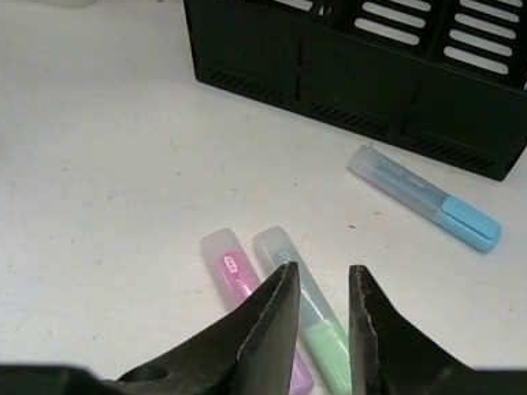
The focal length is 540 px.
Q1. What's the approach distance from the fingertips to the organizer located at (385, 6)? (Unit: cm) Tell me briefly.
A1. Estimated 37.5 cm.

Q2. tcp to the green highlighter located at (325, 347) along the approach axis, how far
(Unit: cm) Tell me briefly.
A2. It's 5.9 cm.

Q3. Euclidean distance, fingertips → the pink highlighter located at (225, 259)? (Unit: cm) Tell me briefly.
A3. 20.2 cm, roughly.

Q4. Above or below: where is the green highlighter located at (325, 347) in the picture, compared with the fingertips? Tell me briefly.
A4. The green highlighter located at (325, 347) appears below the fingertips in the picture.

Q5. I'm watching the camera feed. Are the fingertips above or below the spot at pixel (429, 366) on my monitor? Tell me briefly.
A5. In the shot, the fingertips are above the spot at pixel (429, 366).

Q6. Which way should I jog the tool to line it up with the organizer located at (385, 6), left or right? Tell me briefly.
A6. The organizer located at (385, 6)? right.

